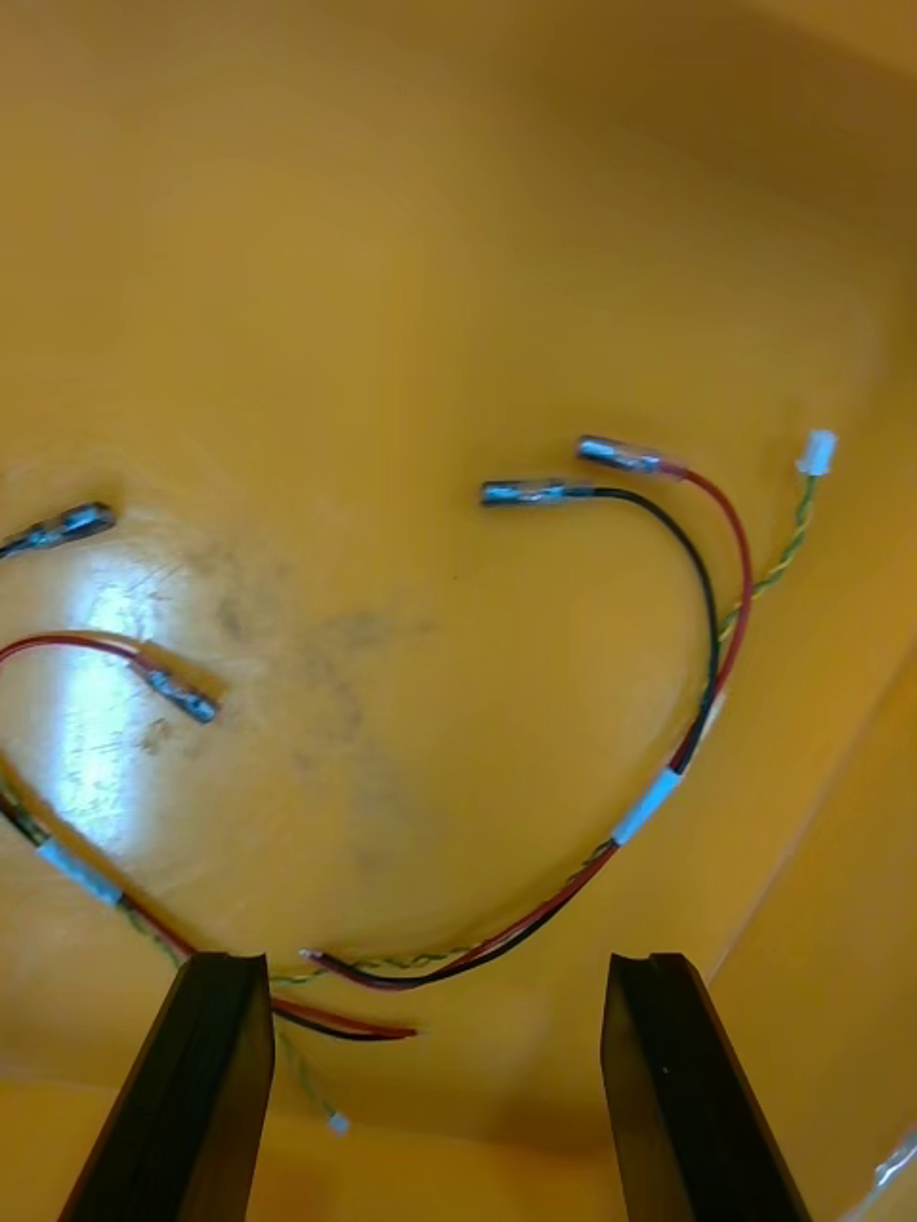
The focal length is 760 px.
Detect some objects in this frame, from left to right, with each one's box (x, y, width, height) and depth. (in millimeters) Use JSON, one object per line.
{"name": "red black wire harness", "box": [0, 632, 416, 411], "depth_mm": 166}
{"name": "red black wire harness", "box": [306, 458, 447, 533], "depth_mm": 206}

